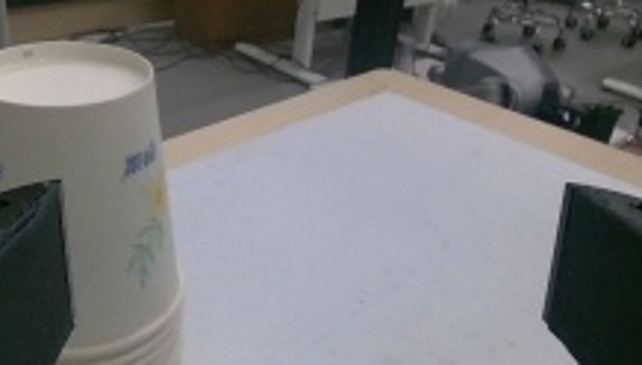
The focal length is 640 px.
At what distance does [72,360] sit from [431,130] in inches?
18.87

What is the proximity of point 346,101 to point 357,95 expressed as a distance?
2.9 cm

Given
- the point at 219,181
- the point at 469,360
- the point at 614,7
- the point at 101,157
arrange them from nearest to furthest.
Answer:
the point at 101,157 < the point at 469,360 < the point at 219,181 < the point at 614,7

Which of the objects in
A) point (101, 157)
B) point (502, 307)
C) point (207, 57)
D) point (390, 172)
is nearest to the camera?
point (101, 157)

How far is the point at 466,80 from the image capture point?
2123 millimetres

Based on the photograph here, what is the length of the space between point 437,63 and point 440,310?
2391 mm

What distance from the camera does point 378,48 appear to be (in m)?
1.51

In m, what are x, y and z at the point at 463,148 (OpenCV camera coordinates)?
(0.127, -0.030, 0.596)

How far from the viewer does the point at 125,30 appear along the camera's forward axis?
9.144ft

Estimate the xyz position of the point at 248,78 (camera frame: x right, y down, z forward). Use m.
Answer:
(-0.283, -0.399, 2.458)

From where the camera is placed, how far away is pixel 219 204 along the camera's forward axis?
0.46 meters

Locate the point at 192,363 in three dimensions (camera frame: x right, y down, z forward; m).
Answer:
(-0.067, 0.095, 0.325)

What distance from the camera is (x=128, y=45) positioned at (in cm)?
261.1

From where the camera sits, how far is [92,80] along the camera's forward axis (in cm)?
17.7

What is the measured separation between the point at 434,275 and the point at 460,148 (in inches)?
7.97

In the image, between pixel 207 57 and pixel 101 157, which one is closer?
pixel 101 157

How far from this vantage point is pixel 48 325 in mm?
90

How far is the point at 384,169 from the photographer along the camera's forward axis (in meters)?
0.54

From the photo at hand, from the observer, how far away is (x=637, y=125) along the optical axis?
2.31 meters

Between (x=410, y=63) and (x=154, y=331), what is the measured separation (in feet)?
8.08

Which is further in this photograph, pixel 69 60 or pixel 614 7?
pixel 614 7

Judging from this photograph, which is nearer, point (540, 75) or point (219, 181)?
point (219, 181)

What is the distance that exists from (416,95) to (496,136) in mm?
142
